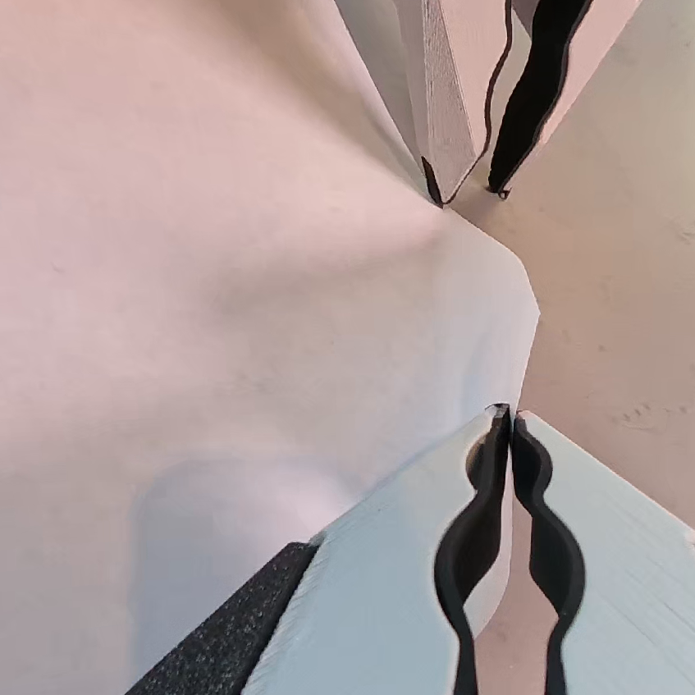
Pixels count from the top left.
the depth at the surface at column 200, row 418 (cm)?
16.5 centimetres
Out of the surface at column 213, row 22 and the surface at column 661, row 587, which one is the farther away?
the surface at column 213, row 22
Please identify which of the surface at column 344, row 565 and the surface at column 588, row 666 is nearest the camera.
the surface at column 588, row 666
